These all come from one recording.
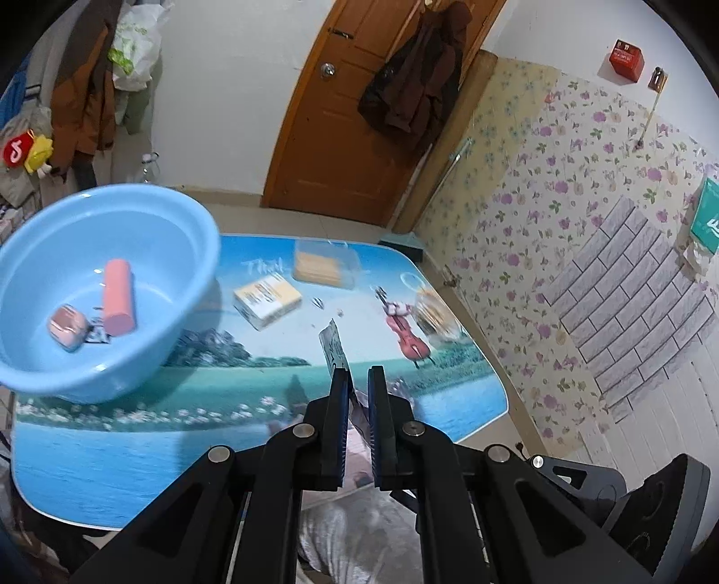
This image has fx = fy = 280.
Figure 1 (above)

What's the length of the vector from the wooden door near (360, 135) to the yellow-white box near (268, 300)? 58.0 in
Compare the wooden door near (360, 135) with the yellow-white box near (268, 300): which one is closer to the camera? the yellow-white box
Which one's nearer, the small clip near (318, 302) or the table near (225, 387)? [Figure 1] the table
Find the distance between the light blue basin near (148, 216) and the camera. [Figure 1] 8.9 in
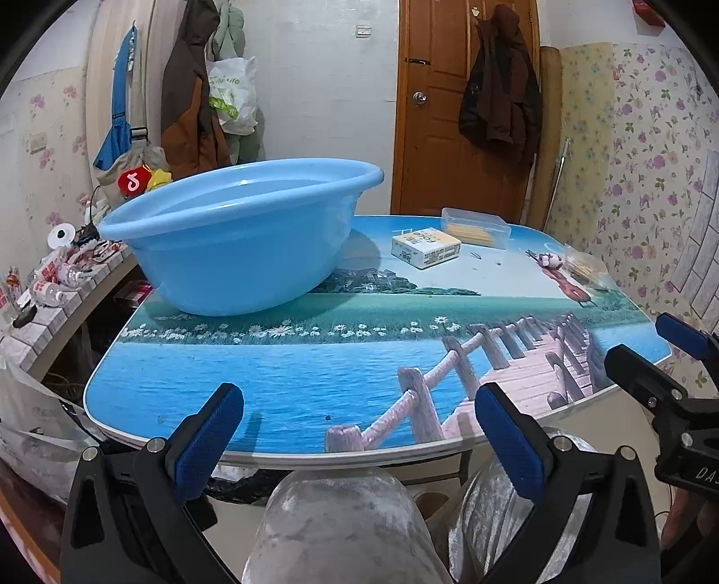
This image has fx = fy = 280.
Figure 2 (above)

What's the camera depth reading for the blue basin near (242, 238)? 5.4 in
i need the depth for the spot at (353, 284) 9.5 in
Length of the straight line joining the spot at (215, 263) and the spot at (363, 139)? 58.8 in
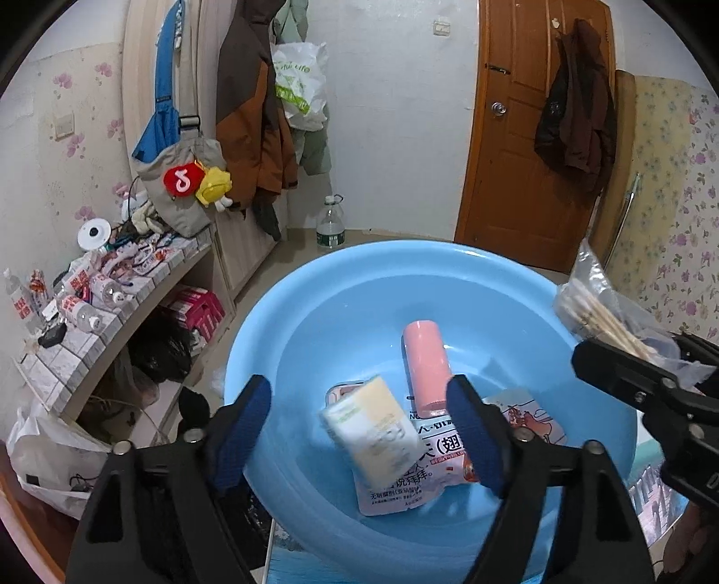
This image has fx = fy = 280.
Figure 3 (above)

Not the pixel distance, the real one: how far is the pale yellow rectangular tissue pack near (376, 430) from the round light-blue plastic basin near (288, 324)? 3.5 in
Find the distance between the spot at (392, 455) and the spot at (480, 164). 58.7 in
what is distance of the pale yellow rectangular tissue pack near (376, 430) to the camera 6.0 in
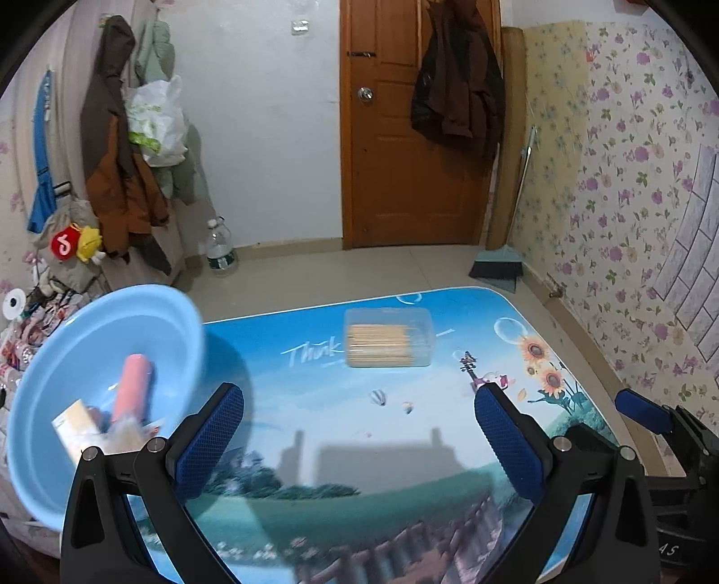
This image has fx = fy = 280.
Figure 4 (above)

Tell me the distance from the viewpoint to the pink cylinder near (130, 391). 7.8 in
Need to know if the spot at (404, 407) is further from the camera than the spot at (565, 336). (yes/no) no
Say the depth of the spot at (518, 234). 54.4 in
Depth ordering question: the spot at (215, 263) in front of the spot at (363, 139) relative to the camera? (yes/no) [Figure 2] yes
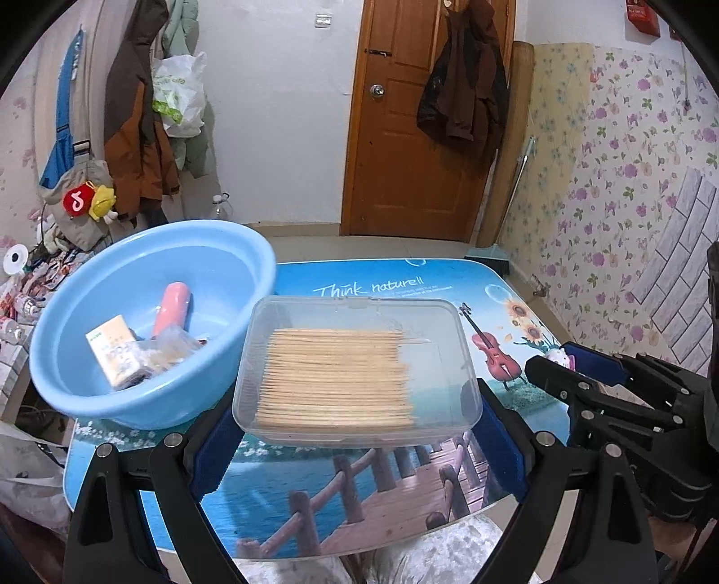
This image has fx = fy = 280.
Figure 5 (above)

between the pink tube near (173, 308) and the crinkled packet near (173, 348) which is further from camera the pink tube
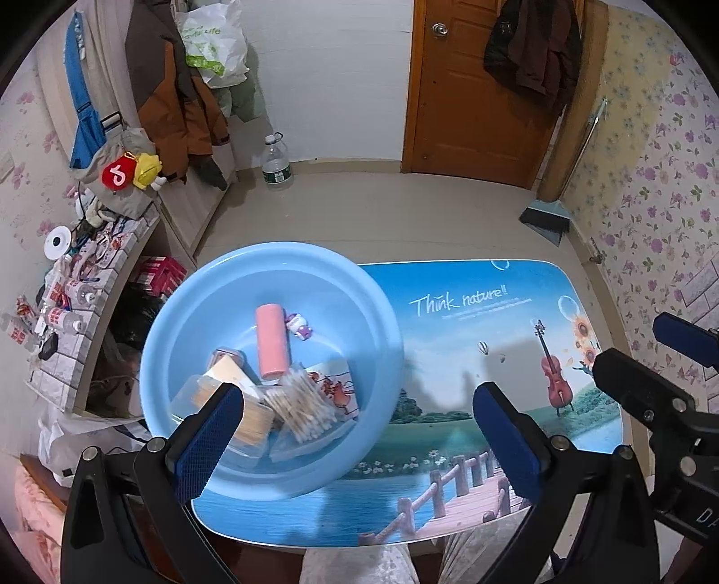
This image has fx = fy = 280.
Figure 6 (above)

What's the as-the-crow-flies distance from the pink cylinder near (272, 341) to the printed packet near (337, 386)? 3.5 in
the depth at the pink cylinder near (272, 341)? 11.8 in
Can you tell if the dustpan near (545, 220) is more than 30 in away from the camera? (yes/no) yes
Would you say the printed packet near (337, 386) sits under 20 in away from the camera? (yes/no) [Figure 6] yes
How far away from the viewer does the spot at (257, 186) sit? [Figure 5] 54.8 in
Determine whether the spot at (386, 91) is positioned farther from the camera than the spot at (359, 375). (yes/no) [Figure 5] yes
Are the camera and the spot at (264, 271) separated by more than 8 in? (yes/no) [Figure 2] no
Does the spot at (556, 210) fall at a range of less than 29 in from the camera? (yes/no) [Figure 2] no
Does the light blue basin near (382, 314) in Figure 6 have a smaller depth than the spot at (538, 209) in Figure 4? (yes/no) yes
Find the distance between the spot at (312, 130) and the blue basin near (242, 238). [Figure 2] 58.8 in
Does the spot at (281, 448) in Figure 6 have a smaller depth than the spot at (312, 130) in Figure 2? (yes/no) yes
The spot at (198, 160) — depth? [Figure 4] 44.8 in
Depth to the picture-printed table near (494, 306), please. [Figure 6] 14.2 in
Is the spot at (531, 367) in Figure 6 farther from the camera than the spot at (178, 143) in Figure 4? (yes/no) no
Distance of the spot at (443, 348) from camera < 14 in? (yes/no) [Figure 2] yes
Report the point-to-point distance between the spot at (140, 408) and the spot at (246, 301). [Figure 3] 26.7 in
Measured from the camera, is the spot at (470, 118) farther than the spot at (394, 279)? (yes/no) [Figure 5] yes
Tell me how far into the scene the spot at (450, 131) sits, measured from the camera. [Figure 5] 44.4 in
